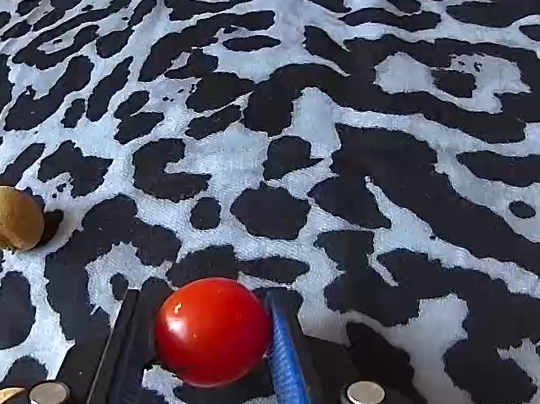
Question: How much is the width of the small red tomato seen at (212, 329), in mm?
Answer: 27 millimeters

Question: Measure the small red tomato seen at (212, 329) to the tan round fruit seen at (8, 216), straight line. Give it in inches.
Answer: 4.1 inches

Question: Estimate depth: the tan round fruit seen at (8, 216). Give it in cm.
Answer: 17.4 centimeters

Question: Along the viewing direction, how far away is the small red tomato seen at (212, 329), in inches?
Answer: 4.2 inches

